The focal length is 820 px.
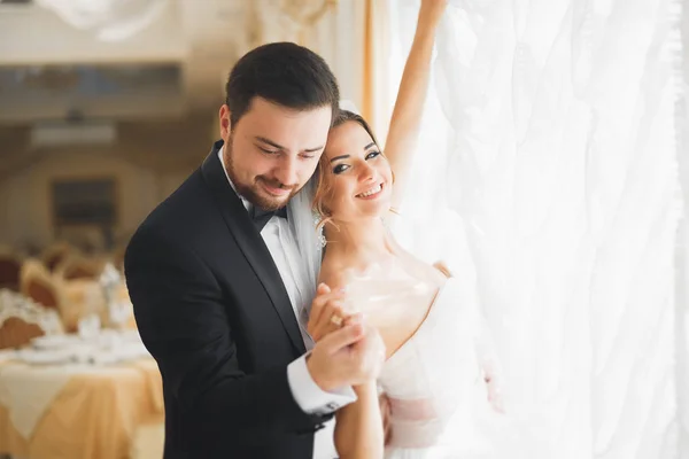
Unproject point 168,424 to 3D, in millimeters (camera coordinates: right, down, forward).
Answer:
(-363, 401, 1678)

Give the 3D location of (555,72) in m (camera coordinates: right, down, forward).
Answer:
(0.42, -0.31, 1.63)

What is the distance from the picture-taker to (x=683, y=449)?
1313 millimetres

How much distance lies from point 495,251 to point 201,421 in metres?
0.72

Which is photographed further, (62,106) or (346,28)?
(62,106)

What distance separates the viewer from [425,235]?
2.14 meters

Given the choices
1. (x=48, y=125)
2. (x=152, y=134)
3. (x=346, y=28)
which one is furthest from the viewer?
(x=152, y=134)

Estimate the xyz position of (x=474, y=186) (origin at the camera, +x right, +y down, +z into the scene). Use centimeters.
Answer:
(29, -9, 180)

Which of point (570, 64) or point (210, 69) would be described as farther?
point (210, 69)

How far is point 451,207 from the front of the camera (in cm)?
183

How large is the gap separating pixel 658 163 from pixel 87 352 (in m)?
4.08

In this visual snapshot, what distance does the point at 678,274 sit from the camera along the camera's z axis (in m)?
1.33

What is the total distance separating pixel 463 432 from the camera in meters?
1.97

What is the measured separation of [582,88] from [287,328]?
711 millimetres

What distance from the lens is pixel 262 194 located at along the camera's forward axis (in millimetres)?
1512

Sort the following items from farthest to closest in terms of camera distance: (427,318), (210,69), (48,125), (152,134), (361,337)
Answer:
(152,134)
(48,125)
(210,69)
(427,318)
(361,337)

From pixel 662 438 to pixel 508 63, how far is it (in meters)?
0.87

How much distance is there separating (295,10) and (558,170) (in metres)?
3.28

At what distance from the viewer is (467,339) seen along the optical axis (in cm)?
175

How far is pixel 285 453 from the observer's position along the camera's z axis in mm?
1562

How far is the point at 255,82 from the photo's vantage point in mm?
1449

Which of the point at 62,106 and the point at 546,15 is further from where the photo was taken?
the point at 62,106

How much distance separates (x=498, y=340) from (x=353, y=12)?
179 cm
